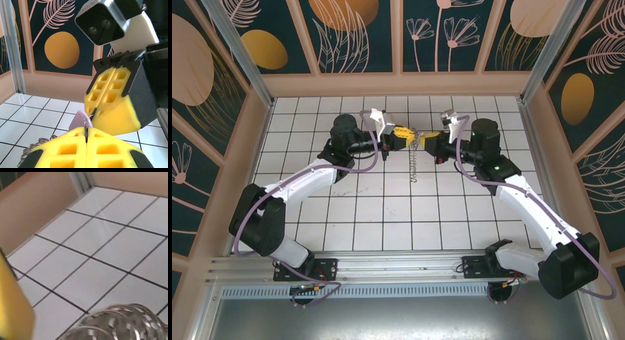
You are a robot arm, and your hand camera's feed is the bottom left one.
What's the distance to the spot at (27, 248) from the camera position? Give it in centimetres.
77.3 centimetres
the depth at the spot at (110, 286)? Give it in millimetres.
575 millimetres
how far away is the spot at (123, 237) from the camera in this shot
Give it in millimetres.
669 millimetres
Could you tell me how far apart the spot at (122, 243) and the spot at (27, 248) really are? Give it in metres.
0.230 metres
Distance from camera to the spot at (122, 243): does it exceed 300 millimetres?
yes
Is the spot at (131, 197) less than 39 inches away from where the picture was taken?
yes
